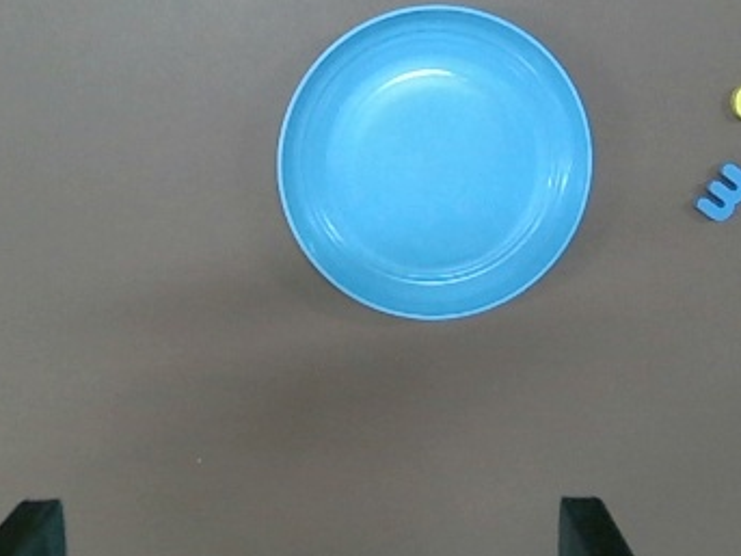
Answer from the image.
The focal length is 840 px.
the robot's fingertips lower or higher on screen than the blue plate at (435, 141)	Lower.
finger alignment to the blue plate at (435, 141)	53 millimetres right and 66 millimetres up.
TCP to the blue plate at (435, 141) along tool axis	383 millimetres.
